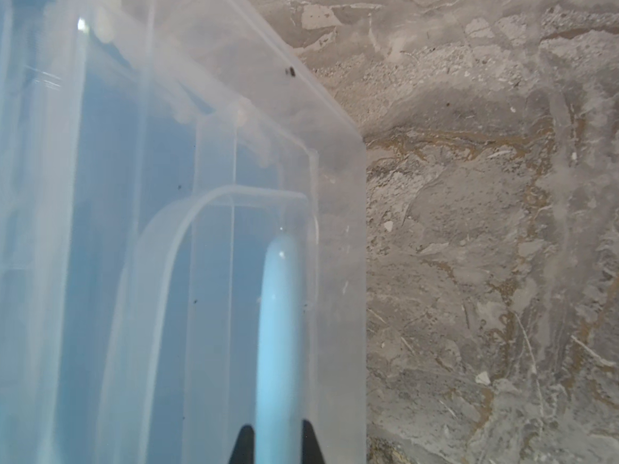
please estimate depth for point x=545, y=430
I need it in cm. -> 17 centimeters
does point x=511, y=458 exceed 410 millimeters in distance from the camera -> no
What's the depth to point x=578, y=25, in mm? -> 211 millimeters
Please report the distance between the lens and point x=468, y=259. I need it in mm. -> 199 millimeters
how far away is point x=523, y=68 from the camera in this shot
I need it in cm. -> 22 centimeters
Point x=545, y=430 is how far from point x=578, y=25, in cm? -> 19 centimeters
